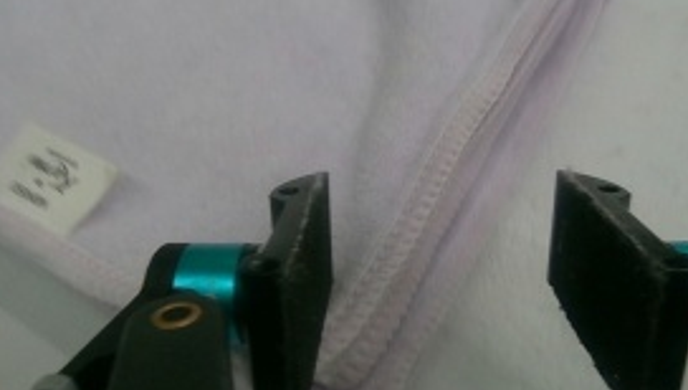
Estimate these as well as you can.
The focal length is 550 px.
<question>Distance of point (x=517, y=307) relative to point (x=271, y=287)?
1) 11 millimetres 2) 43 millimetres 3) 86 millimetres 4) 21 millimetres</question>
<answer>3</answer>
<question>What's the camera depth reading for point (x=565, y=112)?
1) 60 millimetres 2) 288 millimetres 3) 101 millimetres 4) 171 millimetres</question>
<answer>4</answer>
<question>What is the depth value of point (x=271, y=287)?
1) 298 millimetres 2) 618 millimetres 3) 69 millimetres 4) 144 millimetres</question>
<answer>3</answer>
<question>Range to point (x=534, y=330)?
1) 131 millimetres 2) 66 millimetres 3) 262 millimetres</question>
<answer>1</answer>
